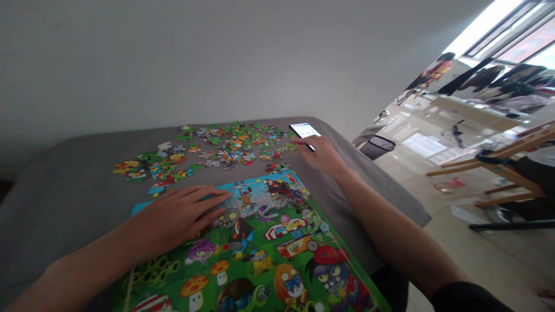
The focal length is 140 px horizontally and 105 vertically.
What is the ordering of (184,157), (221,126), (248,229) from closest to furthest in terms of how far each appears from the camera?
(248,229)
(184,157)
(221,126)

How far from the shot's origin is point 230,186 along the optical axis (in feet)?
0.91

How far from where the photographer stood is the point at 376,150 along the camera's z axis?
3.924 ft

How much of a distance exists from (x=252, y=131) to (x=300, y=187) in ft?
0.83

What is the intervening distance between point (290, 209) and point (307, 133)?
0.30m

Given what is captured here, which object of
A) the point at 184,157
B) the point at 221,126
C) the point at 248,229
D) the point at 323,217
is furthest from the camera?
the point at 221,126

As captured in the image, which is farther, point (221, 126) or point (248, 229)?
point (221, 126)

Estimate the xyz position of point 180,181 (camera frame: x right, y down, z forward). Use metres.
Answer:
(-0.197, 0.064, 0.269)

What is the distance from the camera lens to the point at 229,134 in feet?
1.27

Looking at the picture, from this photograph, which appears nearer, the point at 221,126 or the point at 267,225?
the point at 267,225

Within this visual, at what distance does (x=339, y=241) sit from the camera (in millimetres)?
234

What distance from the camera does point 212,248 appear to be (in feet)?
0.66

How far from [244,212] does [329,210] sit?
0.538ft

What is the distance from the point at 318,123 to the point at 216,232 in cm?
48.5

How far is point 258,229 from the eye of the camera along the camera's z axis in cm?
22.9

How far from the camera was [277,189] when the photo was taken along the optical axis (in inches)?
11.49

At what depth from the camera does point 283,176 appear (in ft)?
1.04

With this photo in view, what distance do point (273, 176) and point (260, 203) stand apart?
0.259ft

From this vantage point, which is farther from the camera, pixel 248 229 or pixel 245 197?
pixel 245 197

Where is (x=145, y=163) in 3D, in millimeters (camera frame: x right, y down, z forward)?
(-269, 18, 274)

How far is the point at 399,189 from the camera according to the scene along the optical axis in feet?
1.10

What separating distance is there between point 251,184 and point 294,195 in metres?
0.10

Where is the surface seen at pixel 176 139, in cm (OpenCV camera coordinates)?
(-24.9, -5.6, 33.1)
